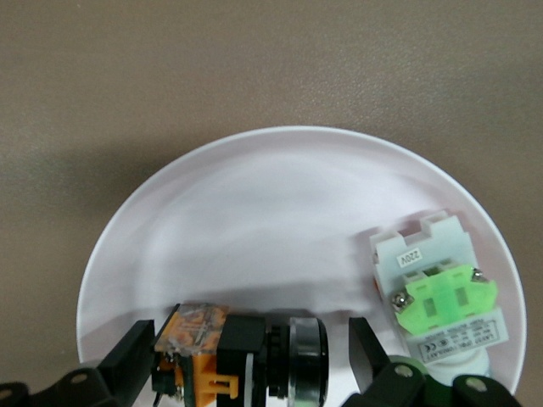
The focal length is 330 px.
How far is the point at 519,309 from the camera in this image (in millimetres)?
127

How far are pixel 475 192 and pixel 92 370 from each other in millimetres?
162

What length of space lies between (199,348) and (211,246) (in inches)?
1.65

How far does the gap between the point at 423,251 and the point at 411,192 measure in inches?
0.97

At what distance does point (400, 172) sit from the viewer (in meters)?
0.129

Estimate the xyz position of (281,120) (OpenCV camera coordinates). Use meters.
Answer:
(0.003, -0.035, 0.136)

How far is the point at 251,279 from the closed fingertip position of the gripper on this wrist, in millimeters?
31

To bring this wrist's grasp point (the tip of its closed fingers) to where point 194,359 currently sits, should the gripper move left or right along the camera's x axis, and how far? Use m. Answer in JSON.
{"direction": "left", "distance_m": 0.018}

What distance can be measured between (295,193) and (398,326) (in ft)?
0.213

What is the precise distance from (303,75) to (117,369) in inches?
5.15

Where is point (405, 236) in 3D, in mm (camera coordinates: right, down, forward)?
(55, 13, 137)

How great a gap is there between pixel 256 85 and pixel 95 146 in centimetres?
7.4

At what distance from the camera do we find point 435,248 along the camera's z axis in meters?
0.123

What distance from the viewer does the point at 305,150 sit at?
0.425 feet

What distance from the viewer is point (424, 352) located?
121 mm

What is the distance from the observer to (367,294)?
0.148 meters

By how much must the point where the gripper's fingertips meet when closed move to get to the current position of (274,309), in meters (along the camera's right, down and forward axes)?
(0.011, -0.012, -0.013)

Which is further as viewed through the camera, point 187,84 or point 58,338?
point 58,338

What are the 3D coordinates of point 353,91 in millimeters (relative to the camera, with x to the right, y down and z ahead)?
(33, -46, 133)

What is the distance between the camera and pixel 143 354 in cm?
13.7

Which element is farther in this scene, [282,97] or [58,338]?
[58,338]

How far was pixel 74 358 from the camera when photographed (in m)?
0.160

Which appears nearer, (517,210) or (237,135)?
(237,135)

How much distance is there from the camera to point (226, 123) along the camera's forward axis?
0.137m
